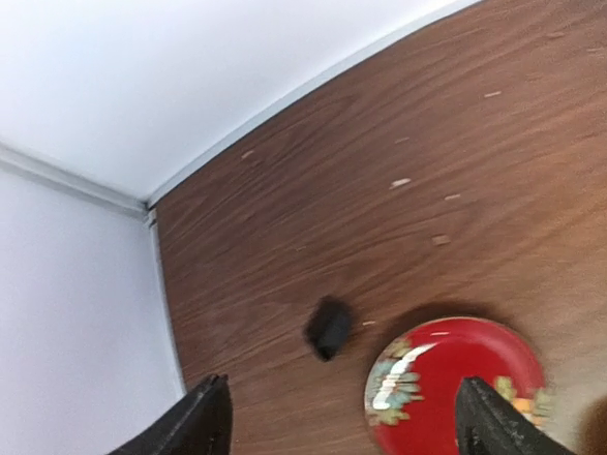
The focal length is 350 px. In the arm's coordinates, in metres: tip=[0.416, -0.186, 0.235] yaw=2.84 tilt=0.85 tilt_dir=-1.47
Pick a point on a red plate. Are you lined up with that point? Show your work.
Red plate: at (415, 377)
Spot straight below the gripper: (443, 353)
Offset right in the image ≈ -0.027 m
Offset up in the image ≈ -0.021 m
Image right, in the arm's axes = (cos(yaw), sin(yaw)) = (cos(2.84), sin(2.84)) = (-0.955, 0.297)
Image up, in the arm's axes = (-sin(yaw), cos(yaw)) = (-0.297, -0.955)
Move = offset right · image right + offset up · image up = -0.027 · (-0.955, 0.297) + (-0.021) · (-0.297, -0.955) = (0.032, 0.012) m
Goal = tip + move = (0.416, -0.186) + (0.032, 0.012) = (0.448, -0.174) m
Length of the move = √(0.032² + 0.012²) = 0.034 m
Lined up (within 0.02 m)? 0.034 ≥ 0.02, so no
